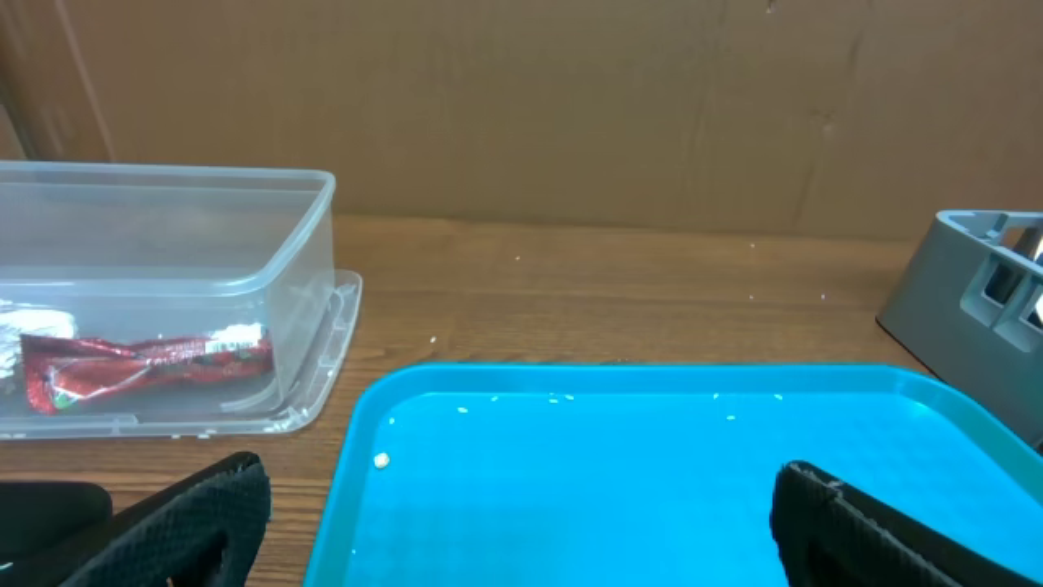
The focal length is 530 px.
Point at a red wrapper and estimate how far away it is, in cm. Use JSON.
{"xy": [82, 369], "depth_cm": 30.6}
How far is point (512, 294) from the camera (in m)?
0.47
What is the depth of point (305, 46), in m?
0.52
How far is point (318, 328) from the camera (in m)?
0.40
